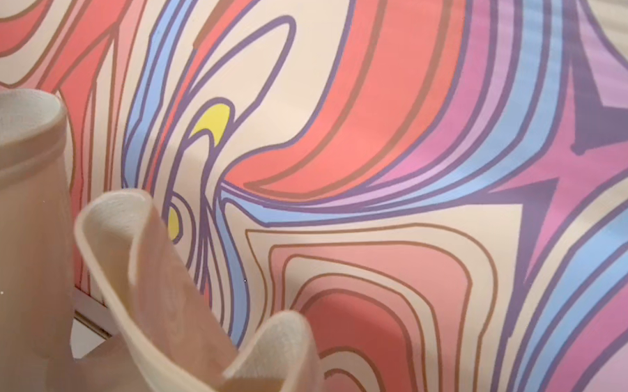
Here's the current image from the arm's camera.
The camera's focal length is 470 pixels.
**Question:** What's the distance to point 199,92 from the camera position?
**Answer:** 33.8 cm

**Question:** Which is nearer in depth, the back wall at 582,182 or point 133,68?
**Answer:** The back wall at 582,182

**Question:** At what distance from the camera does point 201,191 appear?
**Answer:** 37.2 cm

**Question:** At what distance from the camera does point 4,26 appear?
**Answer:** 40.5 cm

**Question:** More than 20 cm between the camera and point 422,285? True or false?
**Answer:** True

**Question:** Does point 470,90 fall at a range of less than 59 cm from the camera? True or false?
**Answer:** True

